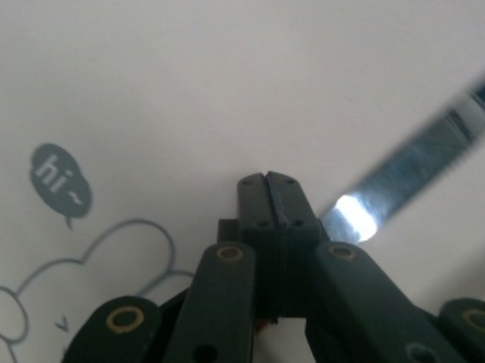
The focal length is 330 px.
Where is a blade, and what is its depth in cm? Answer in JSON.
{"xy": [382, 192], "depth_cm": 11.0}
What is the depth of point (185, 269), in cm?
11.3
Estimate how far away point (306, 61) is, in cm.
11.8
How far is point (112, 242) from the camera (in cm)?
11.6
